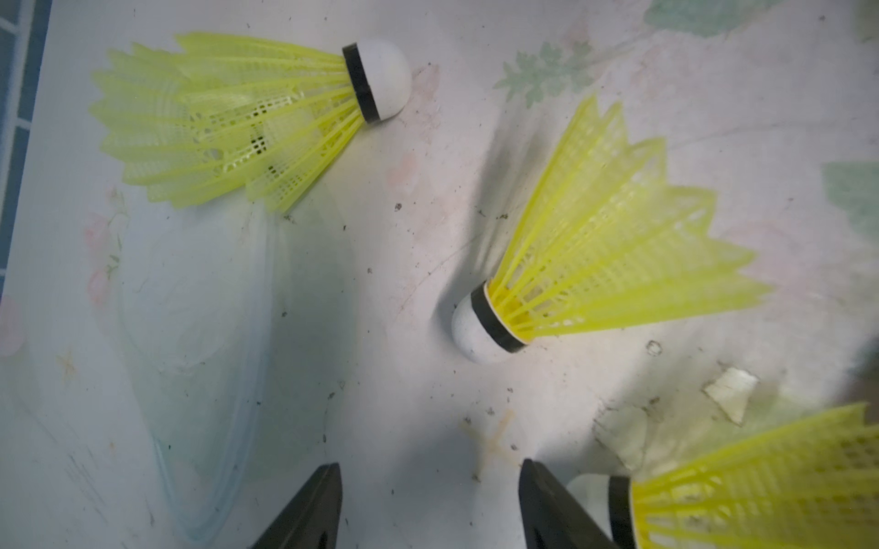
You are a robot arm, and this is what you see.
(1) Needed: the hand-frame displacement taking the fingertips to the shuttlecock near (242,111).
Solution: left by 7.4 cm, up by 9.3 cm, forward by 7.7 cm
